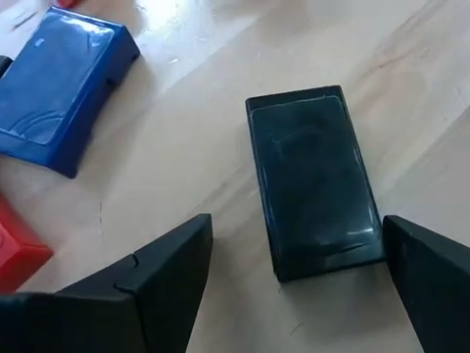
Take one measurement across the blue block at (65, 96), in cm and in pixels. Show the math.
Real span ≈ 3.4 cm
Endpoints: (10, 66), (97, 113)
Span in the image = √((97 - 10)² + (113 - 66)²) = 99 px
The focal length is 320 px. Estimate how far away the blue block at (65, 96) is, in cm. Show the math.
Depth = focal length × real span / span in the image = 320 × 3.4 / 99 = 11.0 cm
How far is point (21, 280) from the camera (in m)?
0.101
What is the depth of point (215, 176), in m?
0.115
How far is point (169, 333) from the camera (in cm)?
7.3
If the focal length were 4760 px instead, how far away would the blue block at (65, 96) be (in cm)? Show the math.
Depth = focal length × real span / span in the image = 4760 × 3.4 / 99 = 163.5 cm
